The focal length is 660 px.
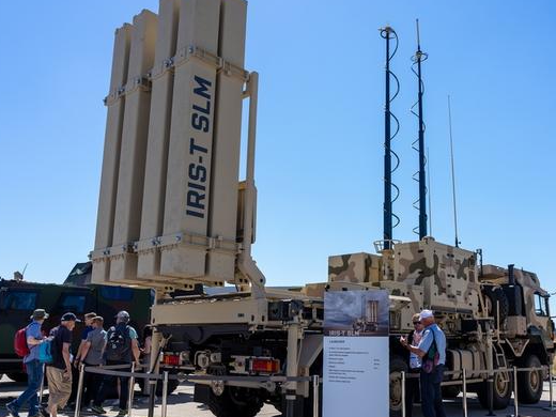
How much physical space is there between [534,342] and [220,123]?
8595mm

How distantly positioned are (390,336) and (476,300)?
3.47m

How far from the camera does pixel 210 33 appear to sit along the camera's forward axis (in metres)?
8.01

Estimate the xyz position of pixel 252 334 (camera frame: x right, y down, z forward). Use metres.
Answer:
(-0.30, 1.50, 7.90)

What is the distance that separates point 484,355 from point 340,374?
5413 mm

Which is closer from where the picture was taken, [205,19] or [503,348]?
[205,19]

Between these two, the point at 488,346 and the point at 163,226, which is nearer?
the point at 163,226

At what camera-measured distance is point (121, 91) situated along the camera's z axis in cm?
896

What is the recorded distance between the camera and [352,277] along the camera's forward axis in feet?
37.2

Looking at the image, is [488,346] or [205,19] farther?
[488,346]

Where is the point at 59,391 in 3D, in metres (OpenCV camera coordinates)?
(-2.90, 2.44, 8.94)

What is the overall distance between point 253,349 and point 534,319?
24.5ft

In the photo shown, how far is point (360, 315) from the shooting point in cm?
667

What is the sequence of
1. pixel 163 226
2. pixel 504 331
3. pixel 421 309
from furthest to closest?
pixel 504 331
pixel 421 309
pixel 163 226

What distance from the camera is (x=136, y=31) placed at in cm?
898

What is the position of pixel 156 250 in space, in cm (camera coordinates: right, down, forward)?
(-140, 49, 770)

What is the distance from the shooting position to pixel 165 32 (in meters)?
8.30

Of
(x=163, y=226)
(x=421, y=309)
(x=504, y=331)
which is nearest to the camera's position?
(x=163, y=226)

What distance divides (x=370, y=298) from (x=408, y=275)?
4.20 meters

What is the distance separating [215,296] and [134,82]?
2.98 metres

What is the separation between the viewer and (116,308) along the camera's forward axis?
13.6 metres

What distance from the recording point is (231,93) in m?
8.20

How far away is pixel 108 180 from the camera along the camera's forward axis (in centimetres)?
887
